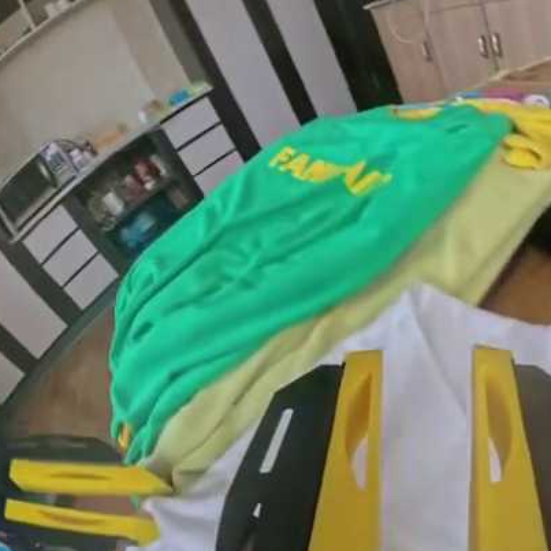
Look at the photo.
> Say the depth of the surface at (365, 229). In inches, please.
19 in
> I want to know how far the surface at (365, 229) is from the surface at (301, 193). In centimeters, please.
31 cm
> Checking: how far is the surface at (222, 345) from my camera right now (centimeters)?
48 cm
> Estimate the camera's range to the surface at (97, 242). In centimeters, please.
383 cm
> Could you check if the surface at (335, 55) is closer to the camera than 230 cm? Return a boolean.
False
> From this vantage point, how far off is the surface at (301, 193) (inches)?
30 in
